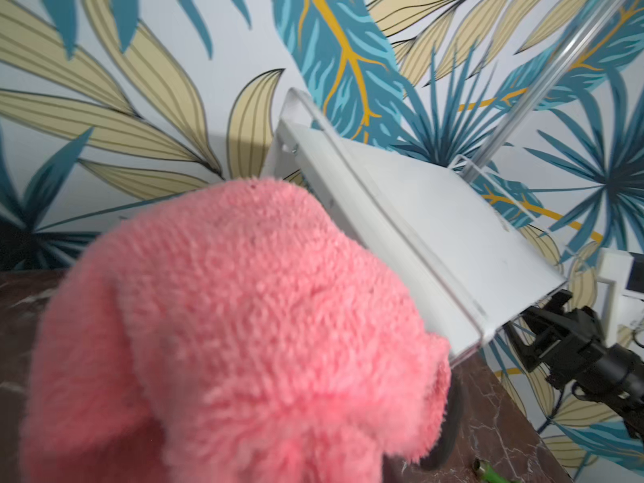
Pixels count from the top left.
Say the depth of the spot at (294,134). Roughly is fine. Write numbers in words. two hundred nine millimetres
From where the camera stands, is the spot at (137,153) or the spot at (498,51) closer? the spot at (137,153)
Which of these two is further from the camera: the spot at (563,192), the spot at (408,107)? the spot at (563,192)
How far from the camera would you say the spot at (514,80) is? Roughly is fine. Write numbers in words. six hundred eight millimetres
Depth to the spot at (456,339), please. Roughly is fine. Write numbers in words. one hundred thirty-one millimetres
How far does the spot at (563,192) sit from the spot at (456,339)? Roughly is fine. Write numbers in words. seven hundred nineteen millimetres
